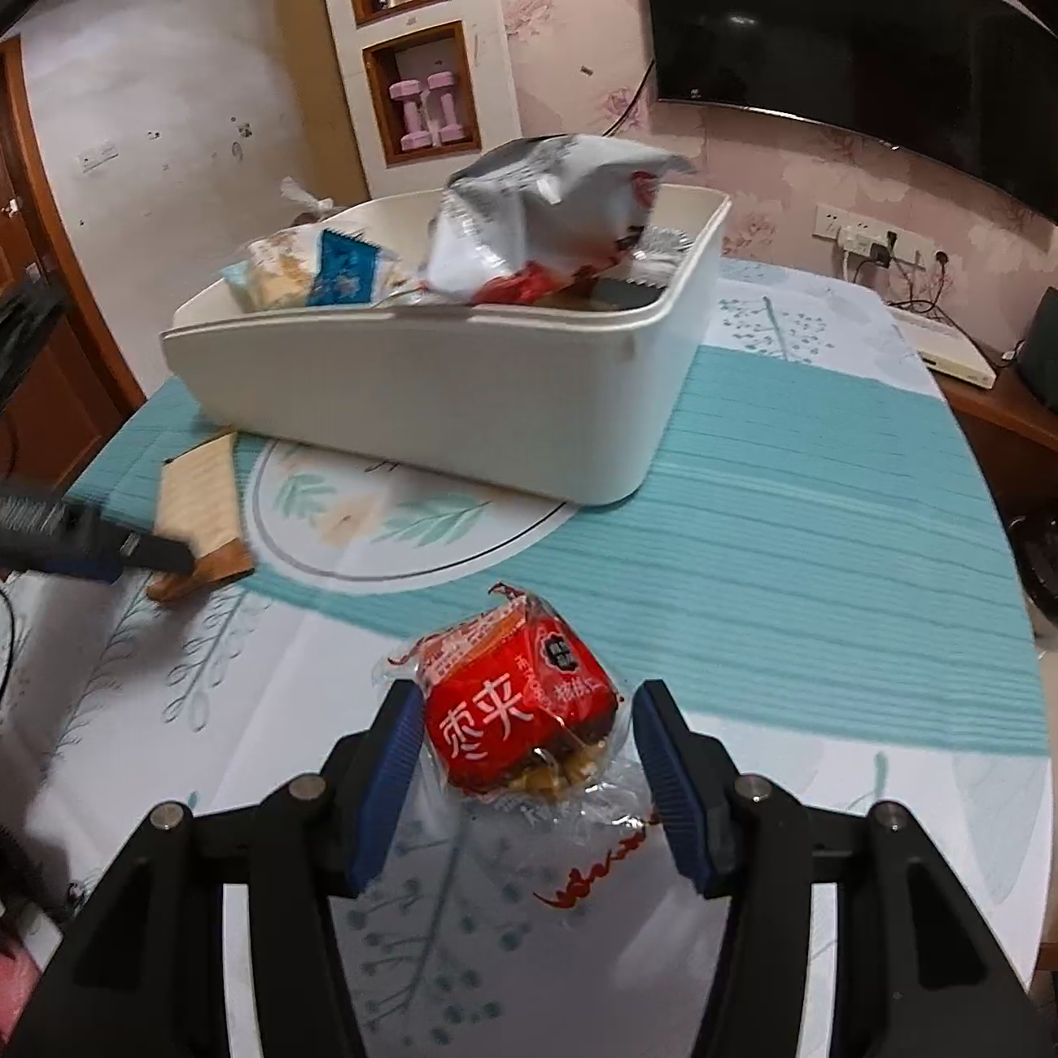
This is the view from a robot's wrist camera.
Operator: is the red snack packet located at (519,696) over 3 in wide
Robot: No
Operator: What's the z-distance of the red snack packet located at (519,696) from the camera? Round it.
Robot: 4 in
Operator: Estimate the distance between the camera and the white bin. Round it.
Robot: 6 in
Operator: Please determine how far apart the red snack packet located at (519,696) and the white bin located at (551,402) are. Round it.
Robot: 4 in
